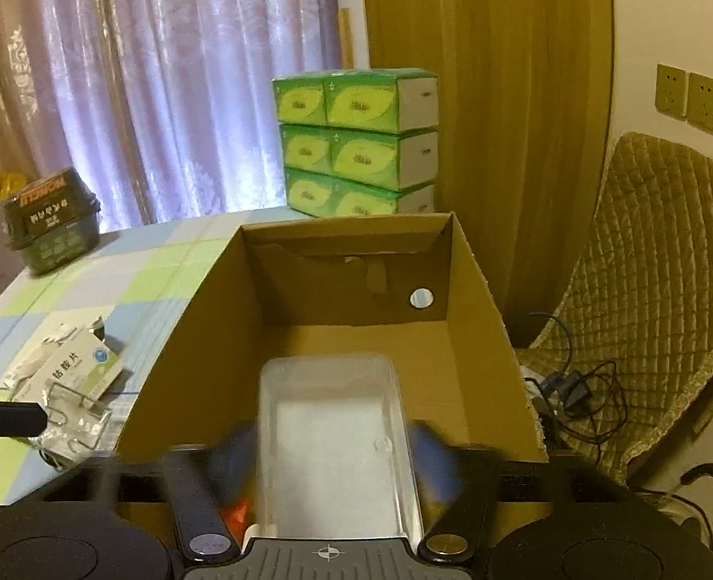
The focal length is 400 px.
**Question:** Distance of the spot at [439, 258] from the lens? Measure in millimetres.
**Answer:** 399 millimetres

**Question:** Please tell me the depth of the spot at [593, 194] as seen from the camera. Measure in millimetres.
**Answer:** 773 millimetres

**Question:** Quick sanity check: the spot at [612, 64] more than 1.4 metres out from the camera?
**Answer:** Nope

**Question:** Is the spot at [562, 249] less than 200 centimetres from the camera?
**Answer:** Yep

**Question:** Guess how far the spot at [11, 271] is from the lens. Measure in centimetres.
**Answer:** 111.5 centimetres

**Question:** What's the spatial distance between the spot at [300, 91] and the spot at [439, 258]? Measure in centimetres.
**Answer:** 37.3 centimetres

